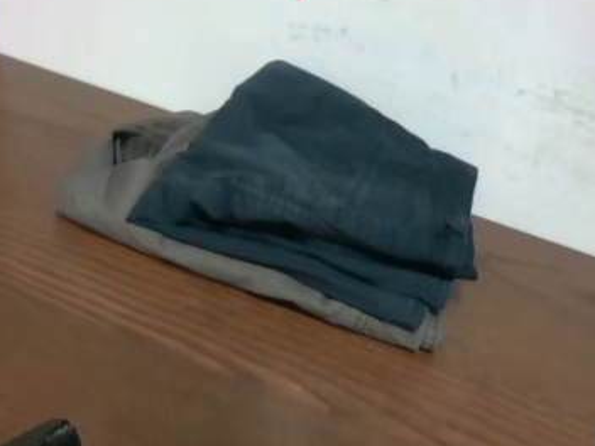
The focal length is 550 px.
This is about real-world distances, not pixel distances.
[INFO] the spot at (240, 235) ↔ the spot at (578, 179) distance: 36.8 cm
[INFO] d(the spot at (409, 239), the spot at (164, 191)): 17.8 cm
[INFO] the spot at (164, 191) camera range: 38.5 cm
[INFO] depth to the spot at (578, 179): 54.5 cm
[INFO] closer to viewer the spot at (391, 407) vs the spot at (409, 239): the spot at (391, 407)
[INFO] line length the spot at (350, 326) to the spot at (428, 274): 7.6 cm
